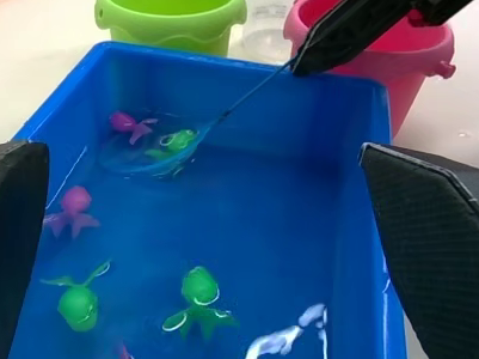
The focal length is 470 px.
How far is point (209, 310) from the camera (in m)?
0.241
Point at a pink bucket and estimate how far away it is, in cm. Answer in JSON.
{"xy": [410, 55], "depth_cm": 27.4}
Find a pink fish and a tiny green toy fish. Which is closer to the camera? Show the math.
Pink fish: pixel (123, 122), depth ≈ 34.9 cm
Tiny green toy fish: pixel (200, 290), depth ≈ 24.1 cm
Compare the depths: 24.1 < 34.9
Closer to the camera: tiny green toy fish
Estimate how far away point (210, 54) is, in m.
0.357
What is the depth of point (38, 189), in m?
0.088
